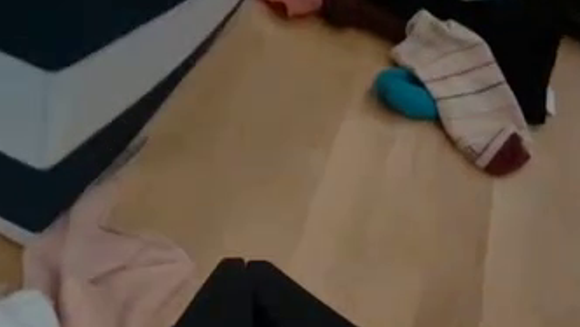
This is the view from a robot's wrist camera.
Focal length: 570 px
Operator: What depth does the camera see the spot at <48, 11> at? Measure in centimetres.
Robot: Around 17.6 cm.
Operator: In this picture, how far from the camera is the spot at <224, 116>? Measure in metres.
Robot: Looks like 0.436 m.
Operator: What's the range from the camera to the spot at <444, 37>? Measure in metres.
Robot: Looks like 0.544 m.
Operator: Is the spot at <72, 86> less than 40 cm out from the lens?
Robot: Yes
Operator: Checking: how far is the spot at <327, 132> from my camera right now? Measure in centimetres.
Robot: Close to 46.4 cm.
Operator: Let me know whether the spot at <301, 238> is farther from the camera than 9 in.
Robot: Yes
